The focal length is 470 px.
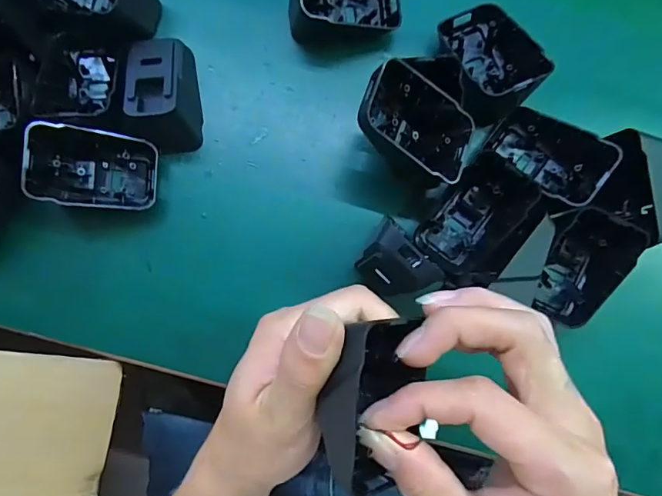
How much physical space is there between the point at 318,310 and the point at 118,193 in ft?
0.603

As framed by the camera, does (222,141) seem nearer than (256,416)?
No

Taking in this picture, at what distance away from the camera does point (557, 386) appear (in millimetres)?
178

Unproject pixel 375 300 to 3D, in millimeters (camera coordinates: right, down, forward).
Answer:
(20, 24, 211)

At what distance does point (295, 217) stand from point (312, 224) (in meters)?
0.012

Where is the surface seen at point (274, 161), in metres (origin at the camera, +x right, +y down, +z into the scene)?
(-0.037, -0.055, 0.302)

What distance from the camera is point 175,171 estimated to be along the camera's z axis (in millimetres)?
294

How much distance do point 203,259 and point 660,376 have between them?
0.305 metres

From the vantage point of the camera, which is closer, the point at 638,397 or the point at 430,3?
the point at 638,397

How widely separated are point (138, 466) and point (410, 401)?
0.215m

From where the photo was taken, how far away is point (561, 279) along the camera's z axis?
30.7 cm

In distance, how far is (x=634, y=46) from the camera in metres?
0.339

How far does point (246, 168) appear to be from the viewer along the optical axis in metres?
0.301

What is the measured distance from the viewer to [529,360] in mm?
177

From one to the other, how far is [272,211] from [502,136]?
15.6cm

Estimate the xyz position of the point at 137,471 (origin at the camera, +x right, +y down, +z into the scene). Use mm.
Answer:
(-128, 147, 294)

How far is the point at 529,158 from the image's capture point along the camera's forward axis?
31.0cm

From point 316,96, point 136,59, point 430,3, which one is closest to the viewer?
point 136,59

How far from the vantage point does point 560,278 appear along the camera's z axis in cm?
30.8

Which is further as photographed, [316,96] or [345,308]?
[316,96]

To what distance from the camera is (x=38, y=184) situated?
10.19 inches

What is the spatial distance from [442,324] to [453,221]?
137 mm

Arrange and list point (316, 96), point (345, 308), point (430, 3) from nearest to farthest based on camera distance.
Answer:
1. point (345, 308)
2. point (316, 96)
3. point (430, 3)
